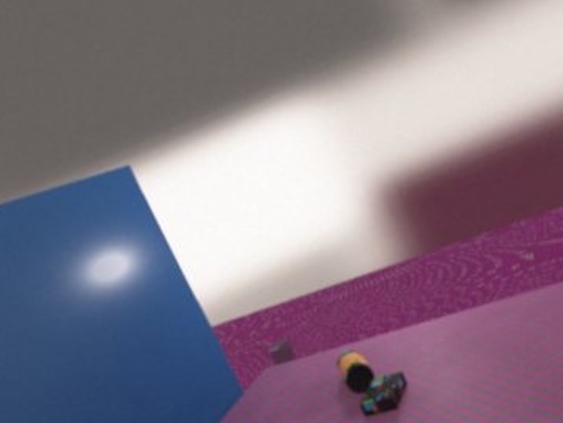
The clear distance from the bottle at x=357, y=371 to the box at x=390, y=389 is 0.7 inches.
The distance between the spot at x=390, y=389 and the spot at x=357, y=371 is 3.9 inches.
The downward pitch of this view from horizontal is 4 degrees.
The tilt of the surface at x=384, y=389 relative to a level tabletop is 1 degree.
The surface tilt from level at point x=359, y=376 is 89 degrees.
